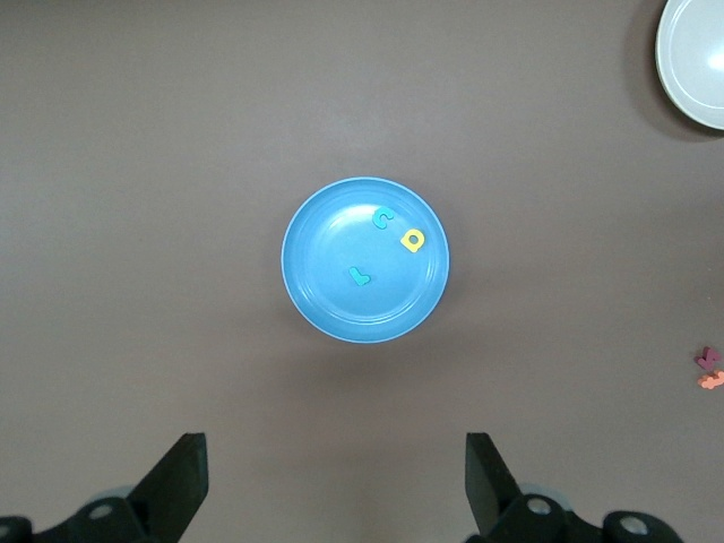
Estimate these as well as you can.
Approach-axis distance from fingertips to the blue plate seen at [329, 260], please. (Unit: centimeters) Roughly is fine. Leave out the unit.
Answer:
38
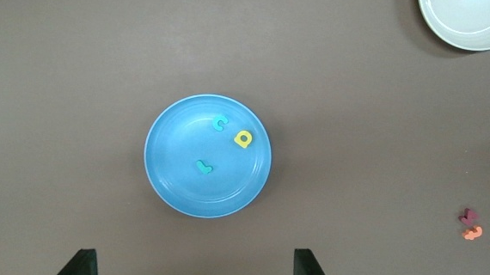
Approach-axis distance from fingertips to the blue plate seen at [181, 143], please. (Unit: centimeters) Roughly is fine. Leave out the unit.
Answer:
37
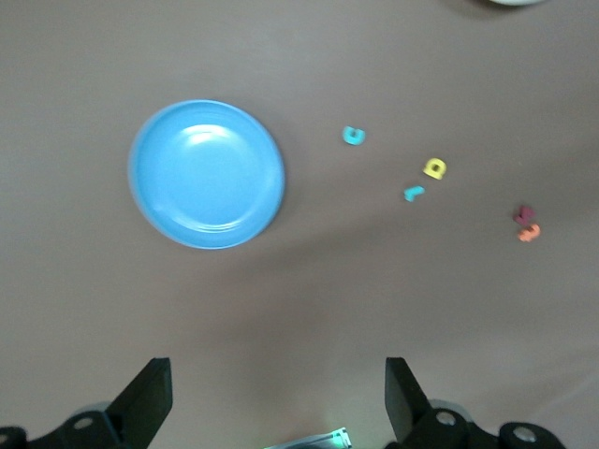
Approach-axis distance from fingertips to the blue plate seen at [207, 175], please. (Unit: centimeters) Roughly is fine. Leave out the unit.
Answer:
34
